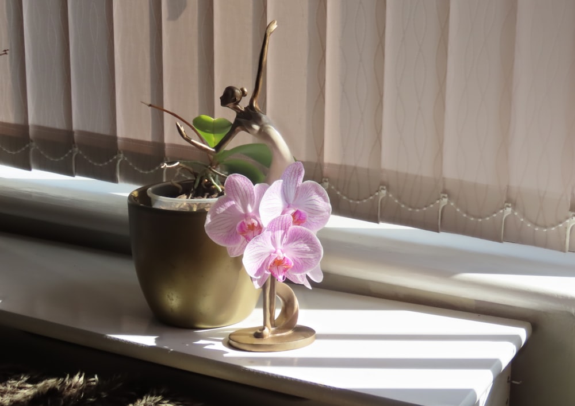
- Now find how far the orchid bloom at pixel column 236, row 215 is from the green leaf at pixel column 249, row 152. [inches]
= 4.9
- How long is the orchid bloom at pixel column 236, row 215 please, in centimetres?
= 8.6
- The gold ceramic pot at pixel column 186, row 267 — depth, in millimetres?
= 1327
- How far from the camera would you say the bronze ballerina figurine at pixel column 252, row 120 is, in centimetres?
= 131.7
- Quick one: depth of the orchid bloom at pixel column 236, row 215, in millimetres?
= 1264
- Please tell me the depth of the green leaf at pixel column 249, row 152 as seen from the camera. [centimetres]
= 136.3
